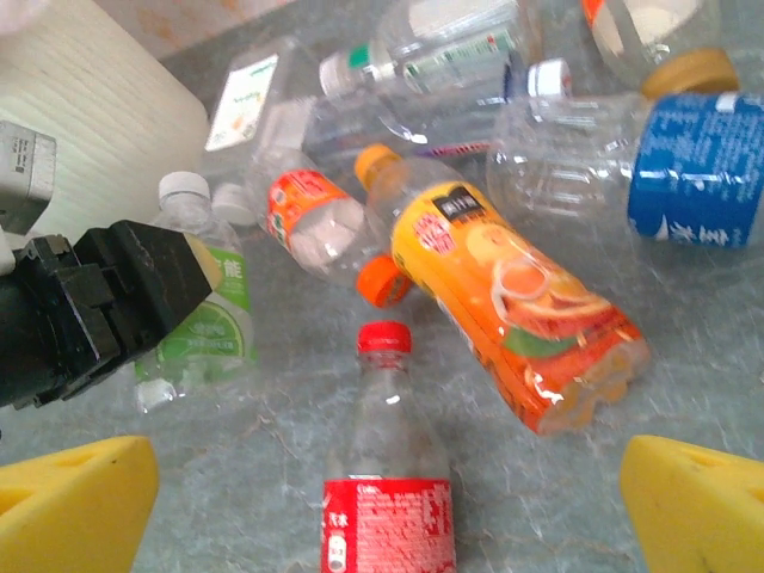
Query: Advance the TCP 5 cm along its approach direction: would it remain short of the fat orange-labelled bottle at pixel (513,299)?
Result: Yes
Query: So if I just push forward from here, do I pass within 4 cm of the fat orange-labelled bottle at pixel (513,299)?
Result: No
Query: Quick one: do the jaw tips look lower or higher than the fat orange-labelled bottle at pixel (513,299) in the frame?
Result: Lower
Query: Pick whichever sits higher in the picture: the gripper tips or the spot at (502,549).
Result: The gripper tips
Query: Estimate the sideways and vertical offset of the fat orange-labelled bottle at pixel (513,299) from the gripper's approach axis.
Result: Right by 5.4 cm / down by 2.2 cm
